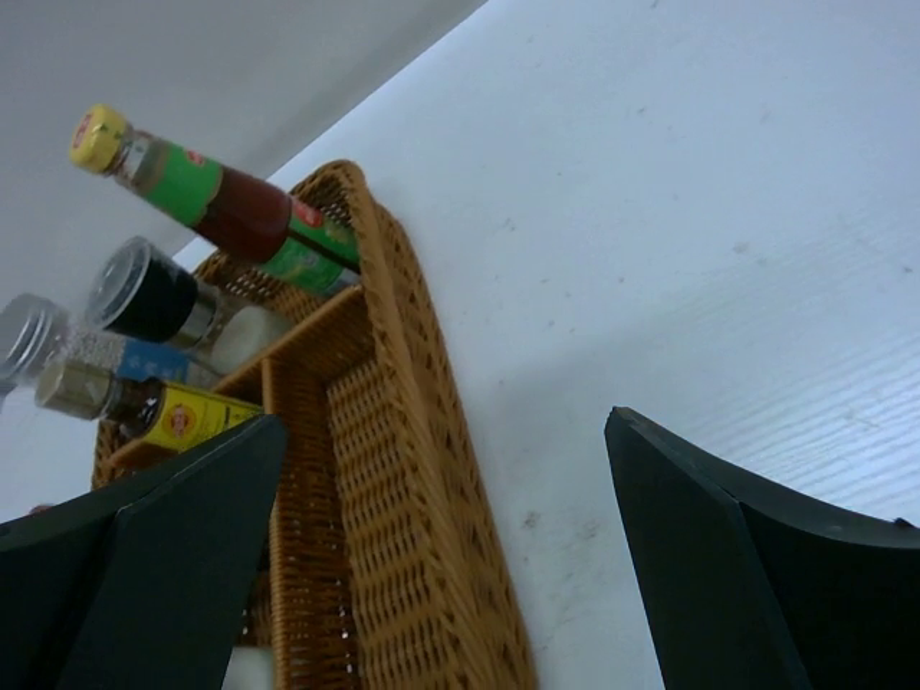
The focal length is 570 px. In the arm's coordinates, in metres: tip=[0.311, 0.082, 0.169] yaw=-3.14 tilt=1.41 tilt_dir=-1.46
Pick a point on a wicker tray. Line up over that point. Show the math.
Wicker tray: pixel (384, 590)
Spot straight below the gripper: (636, 522)
Error right in the image ≈ -0.139 m
Error up in the image ≈ -0.020 m
Image right, in the arm's axes = (cos(yaw), sin(yaw)) = (cos(-3.14), sin(-3.14)) = (-1.000, -0.002)
Image up, in the arm's axes = (-sin(yaw), cos(yaw)) = (0.002, -1.000)
Move = error right · image right + error up · image up = -0.139 · (-1.000, -0.002) + (-0.020) · (0.002, -1.000) = (0.139, 0.020) m
Target = tip + move = (0.311, 0.082) + (0.139, 0.020) = (0.450, 0.102) m
Length of the move = √(0.139² + 0.020²) = 0.140 m
Lined up before the move (within 0.02 m)? 0.140 ≥ 0.02, so no
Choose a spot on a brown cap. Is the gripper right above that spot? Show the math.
Brown cap: pixel (72, 387)
Spot straight below the gripper: (636, 522)
Error right in the image ≈ -0.225 m
Error up in the image ≈ 0.068 m
Image right, in the arm's axes = (cos(yaw), sin(yaw)) = (cos(-3.14), sin(-3.14)) = (-1.000, -0.002)
Image up, in the arm's axes = (-sin(yaw), cos(yaw)) = (0.002, -1.000)
Move = error right · image right + error up · image up = -0.225 · (-1.000, -0.002) + 0.068 · (0.002, -1.000) = (0.225, -0.068) m
Target = tip + move = (0.311, 0.082) + (0.225, -0.068) = (0.536, 0.014) m
Length of the move = √(0.225² + (-0.068)²) = 0.235 m
Lined up (within 0.02 m)? 0.235 ≥ 0.02, so no
